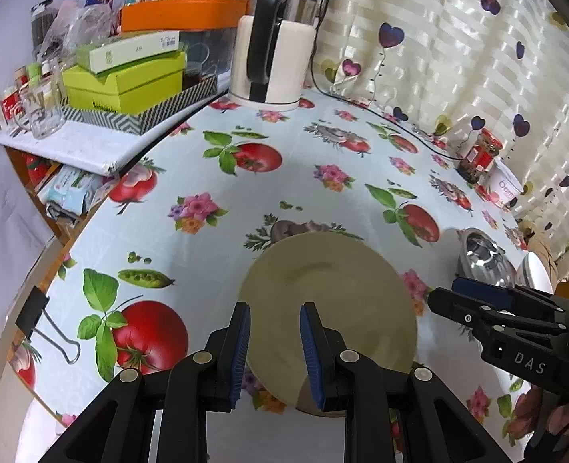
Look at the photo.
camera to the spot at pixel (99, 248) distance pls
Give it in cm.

19 centimeters

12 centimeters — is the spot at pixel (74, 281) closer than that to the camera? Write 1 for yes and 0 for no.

0

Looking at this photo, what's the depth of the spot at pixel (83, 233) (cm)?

19 centimeters

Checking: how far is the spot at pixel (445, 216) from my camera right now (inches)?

13 inches

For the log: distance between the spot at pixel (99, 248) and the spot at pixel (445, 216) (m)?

0.47 meters

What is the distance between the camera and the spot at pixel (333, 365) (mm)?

72 millimeters

